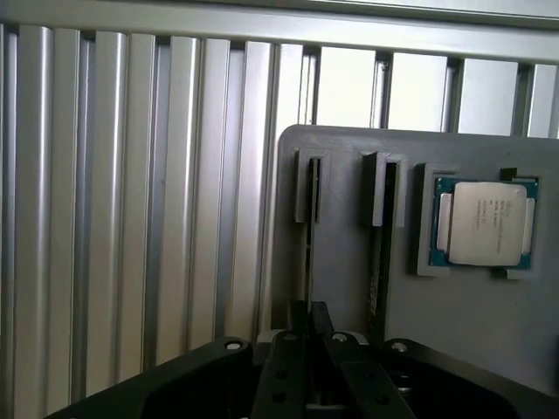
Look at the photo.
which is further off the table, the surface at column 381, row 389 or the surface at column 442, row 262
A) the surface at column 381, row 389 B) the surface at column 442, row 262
A
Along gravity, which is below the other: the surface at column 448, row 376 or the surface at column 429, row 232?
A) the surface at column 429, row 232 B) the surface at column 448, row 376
A
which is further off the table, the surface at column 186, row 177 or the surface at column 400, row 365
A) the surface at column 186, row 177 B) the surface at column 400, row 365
B
